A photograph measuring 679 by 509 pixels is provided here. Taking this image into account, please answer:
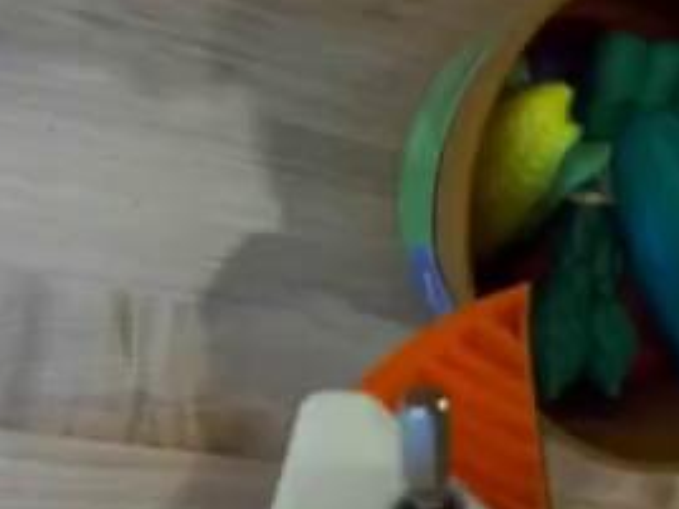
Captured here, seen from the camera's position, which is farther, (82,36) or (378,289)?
(378,289)

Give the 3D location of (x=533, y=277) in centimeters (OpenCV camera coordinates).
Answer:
(5.3, 0.6, 24.7)

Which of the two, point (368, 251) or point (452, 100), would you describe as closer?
point (452, 100)

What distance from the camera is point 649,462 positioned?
0.229 m

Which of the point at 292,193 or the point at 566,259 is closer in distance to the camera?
the point at 566,259

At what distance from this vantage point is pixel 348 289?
303mm

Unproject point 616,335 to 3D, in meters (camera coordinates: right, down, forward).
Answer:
(0.074, 0.022, 0.238)

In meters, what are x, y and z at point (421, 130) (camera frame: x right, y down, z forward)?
(0.023, -0.034, 0.257)

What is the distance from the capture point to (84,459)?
0.961ft

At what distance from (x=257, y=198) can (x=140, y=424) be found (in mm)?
77

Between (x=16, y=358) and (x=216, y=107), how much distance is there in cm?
9.2

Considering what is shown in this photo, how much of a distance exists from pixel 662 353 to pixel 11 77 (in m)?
0.199

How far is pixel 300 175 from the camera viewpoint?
29.5 centimetres

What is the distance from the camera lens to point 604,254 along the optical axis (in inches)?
9.40

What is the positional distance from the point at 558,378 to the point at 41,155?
0.157m

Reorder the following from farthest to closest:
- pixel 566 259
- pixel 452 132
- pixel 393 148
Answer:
pixel 393 148 > pixel 566 259 > pixel 452 132

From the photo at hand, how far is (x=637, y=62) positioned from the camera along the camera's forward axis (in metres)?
0.236

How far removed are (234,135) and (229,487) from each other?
0.111 metres

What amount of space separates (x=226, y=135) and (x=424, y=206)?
7.7 centimetres

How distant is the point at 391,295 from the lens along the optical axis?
0.306 metres

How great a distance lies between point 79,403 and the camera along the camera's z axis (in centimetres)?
29.1

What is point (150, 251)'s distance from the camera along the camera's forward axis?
0.948 ft

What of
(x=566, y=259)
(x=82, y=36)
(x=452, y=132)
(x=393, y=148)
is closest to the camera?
(x=452, y=132)
